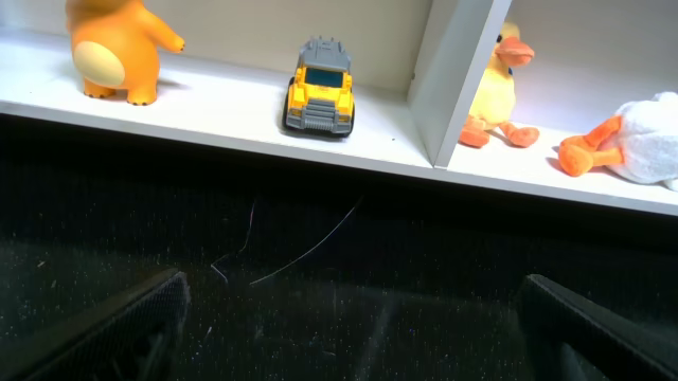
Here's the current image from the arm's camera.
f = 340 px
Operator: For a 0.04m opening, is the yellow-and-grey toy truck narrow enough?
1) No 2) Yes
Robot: 1
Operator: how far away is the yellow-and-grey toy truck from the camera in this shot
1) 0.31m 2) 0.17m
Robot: 1
